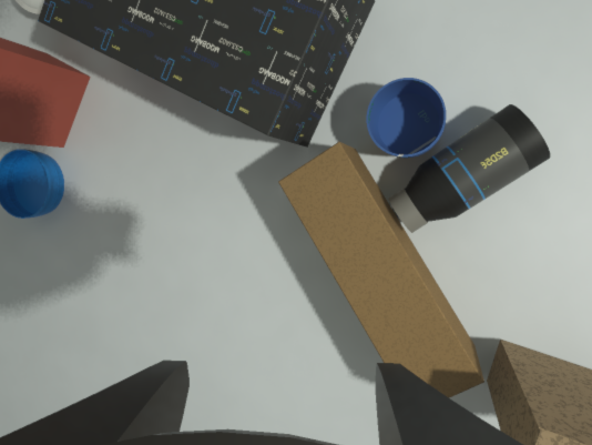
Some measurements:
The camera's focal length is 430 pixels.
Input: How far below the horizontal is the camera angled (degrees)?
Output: 72
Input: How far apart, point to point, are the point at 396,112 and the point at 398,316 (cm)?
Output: 14.9
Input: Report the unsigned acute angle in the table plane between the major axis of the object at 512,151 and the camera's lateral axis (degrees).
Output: 35
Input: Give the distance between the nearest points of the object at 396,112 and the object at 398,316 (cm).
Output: 1.7
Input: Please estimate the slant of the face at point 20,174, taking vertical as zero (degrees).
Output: 88
